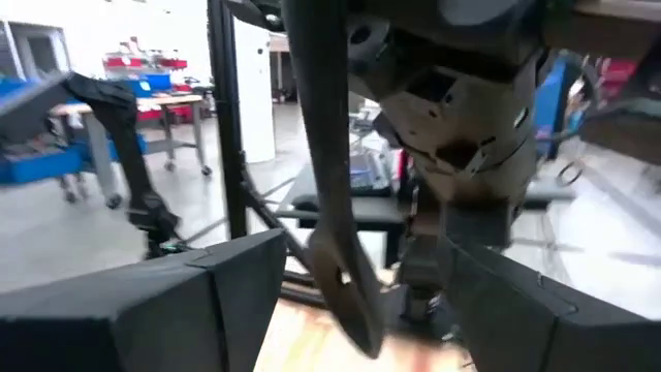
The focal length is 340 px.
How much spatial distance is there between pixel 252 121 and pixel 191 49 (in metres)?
1.788

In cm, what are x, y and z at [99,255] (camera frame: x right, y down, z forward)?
(-174.0, 50.7, 250.8)

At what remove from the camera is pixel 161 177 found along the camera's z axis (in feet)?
13.724

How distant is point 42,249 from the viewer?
256.3 cm

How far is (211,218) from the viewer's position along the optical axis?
10.237ft

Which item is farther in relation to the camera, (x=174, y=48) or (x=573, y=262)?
(x=174, y=48)

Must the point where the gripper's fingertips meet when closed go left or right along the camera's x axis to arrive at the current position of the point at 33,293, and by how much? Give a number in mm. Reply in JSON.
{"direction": "left", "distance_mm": 52}

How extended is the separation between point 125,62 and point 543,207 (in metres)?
5.869

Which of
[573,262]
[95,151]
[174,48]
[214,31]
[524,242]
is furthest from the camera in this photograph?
[174,48]

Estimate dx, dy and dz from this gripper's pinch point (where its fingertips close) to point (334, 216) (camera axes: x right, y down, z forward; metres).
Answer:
(-0.009, -0.008, 0.014)

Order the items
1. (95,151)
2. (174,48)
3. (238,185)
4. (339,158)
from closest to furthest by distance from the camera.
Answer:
(339,158), (238,185), (95,151), (174,48)

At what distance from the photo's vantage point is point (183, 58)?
5.180 metres

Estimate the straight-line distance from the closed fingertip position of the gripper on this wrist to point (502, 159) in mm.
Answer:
81

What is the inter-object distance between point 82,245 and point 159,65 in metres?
3.464

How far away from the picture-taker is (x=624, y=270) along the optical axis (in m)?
2.381

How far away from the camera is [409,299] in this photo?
594 millimetres

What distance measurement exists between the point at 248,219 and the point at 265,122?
13.521ft

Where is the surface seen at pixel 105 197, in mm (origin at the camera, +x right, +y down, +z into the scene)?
(-2196, 92, 3255)

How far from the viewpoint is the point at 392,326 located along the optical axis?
0.601 meters

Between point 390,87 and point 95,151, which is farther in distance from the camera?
point 95,151

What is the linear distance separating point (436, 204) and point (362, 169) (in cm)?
103.9

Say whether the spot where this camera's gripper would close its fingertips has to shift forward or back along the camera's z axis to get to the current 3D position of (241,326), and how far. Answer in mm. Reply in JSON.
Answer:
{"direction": "back", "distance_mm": 40}

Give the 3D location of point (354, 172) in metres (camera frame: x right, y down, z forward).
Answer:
(0.089, -0.059, 1.220)

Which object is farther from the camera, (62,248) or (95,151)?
(95,151)

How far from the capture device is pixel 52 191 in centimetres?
377.2

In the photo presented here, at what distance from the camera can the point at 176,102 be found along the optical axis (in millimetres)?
3592

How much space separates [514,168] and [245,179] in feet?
1.753
